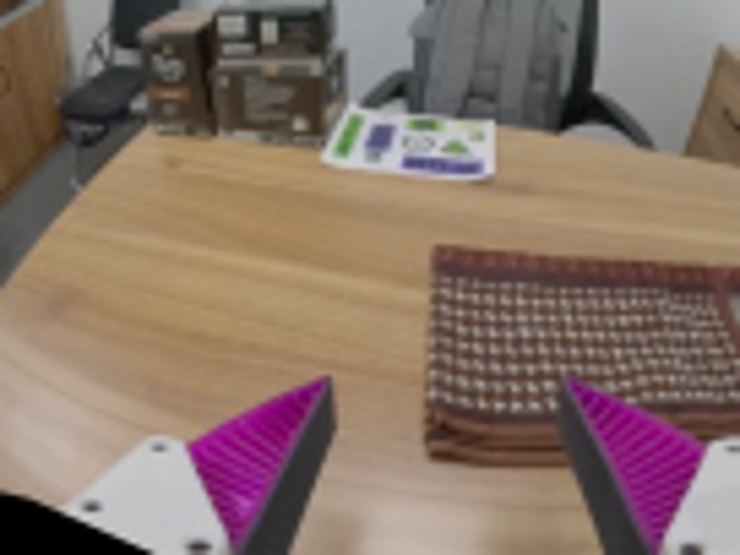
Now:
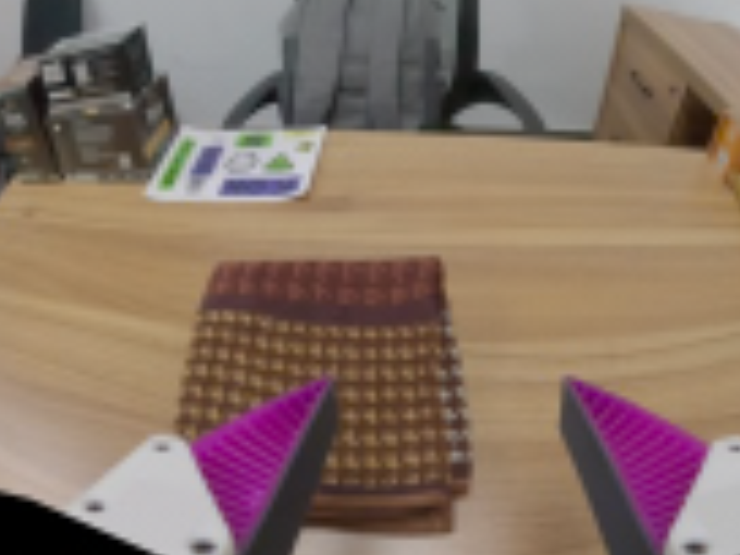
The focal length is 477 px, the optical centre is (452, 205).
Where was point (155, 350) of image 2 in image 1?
[357, 304]
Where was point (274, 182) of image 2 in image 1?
[455, 163]
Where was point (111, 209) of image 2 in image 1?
[281, 169]
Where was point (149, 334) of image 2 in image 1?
[349, 287]
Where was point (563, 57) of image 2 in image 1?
[653, 88]
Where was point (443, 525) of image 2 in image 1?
hidden
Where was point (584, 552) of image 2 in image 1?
out of view
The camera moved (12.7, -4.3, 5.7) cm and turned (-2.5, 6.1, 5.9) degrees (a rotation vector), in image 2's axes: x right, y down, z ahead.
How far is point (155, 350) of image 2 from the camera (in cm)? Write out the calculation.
Match in image 1: (357, 304)
Lens distortion: too large to triangulate
Depth ≈ 30.7 cm
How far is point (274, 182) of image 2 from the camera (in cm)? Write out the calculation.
Match in image 1: (455, 163)
Lens distortion: too large to triangulate
Depth ≈ 47.5 cm
